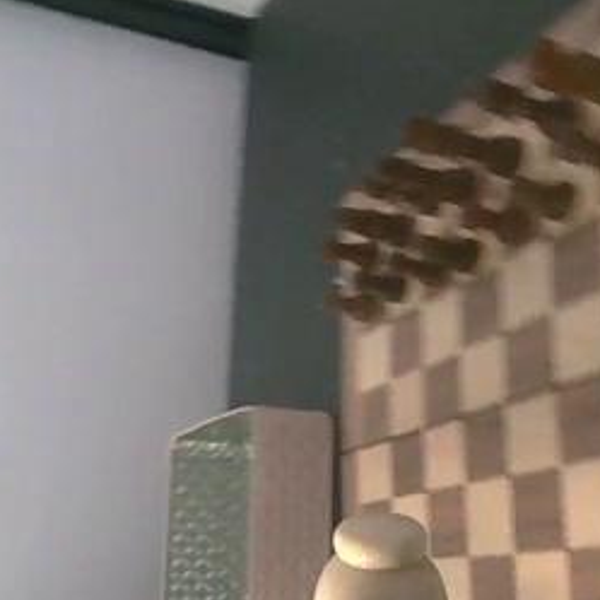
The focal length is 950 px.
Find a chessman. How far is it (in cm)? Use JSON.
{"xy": [483, 179], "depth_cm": 40.5}
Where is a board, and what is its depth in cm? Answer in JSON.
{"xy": [584, 413], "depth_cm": 33.1}
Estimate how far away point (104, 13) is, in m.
0.797
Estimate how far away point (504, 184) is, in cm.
38.6
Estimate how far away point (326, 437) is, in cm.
56.7
